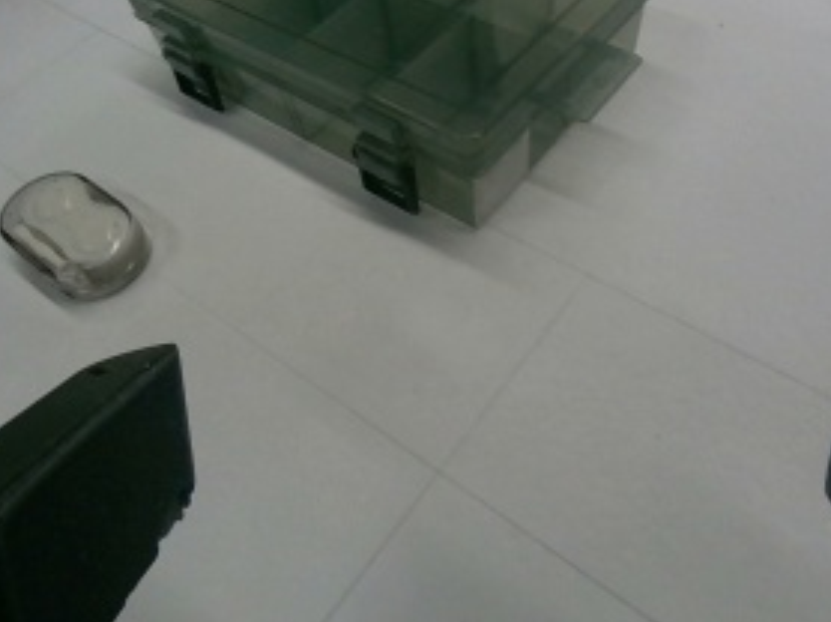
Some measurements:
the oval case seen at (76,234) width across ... 3.9 centimetres
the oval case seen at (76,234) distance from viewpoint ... 25.5 centimetres
